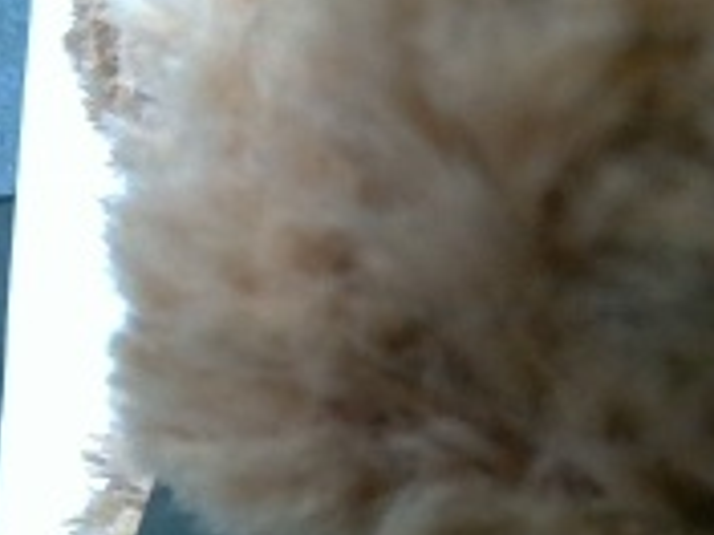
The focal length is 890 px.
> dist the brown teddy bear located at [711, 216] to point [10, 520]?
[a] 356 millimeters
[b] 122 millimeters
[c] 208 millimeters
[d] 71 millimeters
c
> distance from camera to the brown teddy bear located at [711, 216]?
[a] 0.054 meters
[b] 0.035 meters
a
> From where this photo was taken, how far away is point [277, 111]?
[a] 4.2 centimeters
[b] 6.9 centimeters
b
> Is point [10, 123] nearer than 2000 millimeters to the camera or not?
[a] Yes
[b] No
a
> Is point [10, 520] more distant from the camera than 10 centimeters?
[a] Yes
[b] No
a
